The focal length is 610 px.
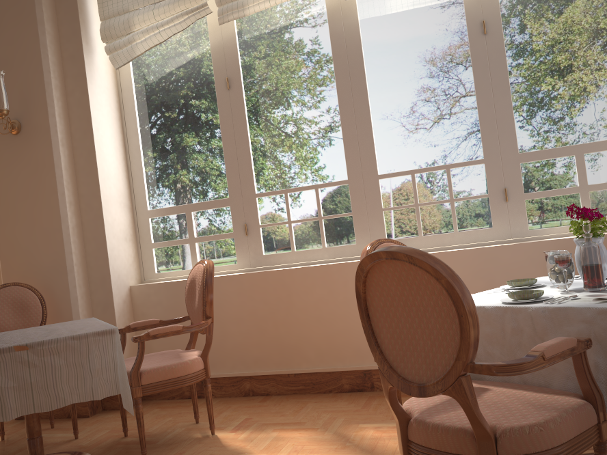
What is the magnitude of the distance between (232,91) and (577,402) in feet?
9.99

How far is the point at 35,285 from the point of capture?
4004 mm

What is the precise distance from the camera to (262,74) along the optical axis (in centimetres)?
403

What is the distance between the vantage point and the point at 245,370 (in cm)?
394

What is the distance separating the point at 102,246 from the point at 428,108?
229 centimetres

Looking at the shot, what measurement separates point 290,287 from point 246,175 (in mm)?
821

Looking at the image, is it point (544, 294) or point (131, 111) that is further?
point (131, 111)

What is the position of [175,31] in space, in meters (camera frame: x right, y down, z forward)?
(-0.84, -1.29, 3.98)

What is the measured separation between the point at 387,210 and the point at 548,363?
2263 millimetres

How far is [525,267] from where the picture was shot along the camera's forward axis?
11.2 ft

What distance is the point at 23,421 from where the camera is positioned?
402 cm

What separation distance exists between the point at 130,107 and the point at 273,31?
117 cm

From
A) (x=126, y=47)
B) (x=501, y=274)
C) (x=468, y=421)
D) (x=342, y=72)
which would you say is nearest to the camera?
(x=468, y=421)

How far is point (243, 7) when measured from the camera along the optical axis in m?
3.84

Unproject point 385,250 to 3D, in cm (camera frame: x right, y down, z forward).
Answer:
(21, 6, 159)

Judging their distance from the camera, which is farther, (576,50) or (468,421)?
(576,50)

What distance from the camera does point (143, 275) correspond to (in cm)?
433

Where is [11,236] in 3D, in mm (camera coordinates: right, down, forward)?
(-1963, 62, 4058)

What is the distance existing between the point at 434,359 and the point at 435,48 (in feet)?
8.46

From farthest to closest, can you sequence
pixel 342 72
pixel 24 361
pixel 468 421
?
pixel 342 72 > pixel 24 361 > pixel 468 421

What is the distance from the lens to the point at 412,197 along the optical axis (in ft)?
12.3

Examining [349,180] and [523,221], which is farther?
[349,180]

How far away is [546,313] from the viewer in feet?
6.13
